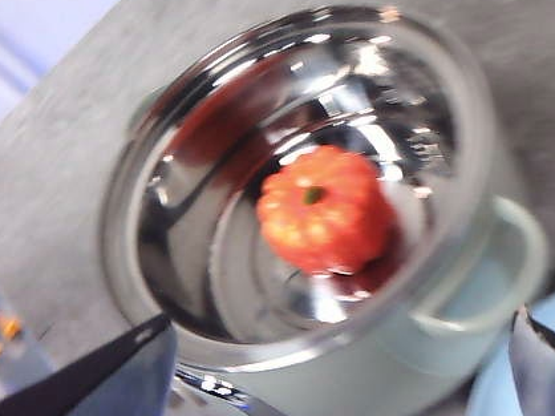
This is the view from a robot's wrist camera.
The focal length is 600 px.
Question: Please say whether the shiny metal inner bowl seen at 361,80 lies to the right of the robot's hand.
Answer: yes

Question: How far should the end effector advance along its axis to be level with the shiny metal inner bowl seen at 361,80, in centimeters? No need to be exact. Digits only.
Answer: 27

